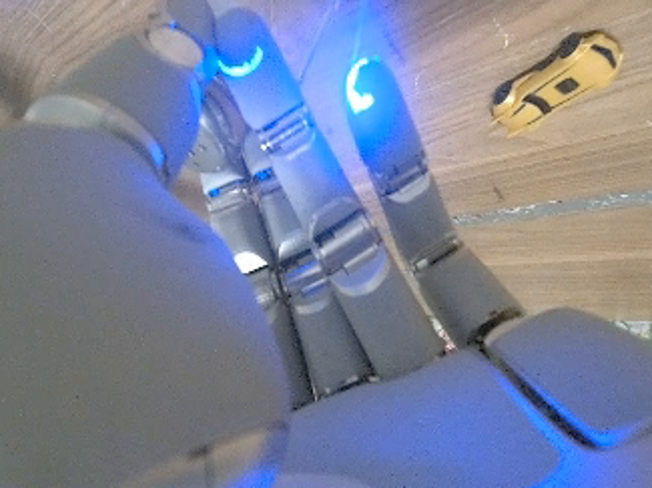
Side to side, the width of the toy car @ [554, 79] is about 2.7 cm.
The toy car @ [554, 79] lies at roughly 24.1 cm from the camera.
